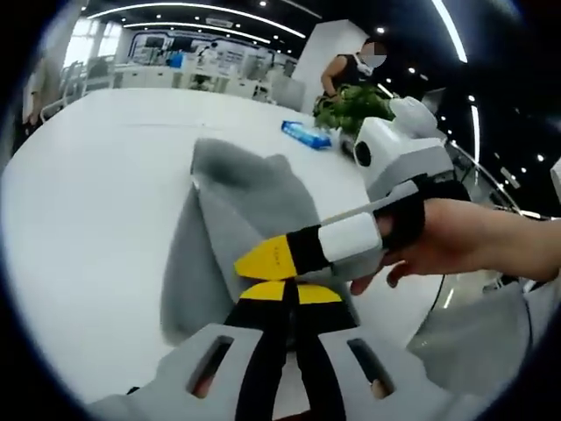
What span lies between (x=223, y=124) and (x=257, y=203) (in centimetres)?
34.6

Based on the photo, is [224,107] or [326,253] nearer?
[326,253]

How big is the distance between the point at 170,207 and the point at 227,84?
8.689ft

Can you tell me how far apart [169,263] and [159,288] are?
27 millimetres

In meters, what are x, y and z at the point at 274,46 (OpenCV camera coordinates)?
(-0.405, -4.777, 4.169)

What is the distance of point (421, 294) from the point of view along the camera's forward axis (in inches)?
9.08

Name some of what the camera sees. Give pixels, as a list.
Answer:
- grey towel (237, 219)
- white table (79, 202)

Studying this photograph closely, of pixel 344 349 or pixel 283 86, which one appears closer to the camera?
pixel 344 349

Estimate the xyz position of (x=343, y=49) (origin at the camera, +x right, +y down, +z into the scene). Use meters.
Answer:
(0.987, -2.761, 2.369)

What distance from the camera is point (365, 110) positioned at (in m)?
0.544

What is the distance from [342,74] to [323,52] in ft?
7.730

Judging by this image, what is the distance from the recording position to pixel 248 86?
2.272 m

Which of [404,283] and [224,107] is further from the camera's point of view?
[224,107]

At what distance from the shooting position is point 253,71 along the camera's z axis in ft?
8.939

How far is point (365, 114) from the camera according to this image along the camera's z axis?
1.798 feet

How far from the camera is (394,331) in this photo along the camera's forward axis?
16.5 cm

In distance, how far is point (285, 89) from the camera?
86.17 inches

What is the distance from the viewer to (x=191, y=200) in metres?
0.197
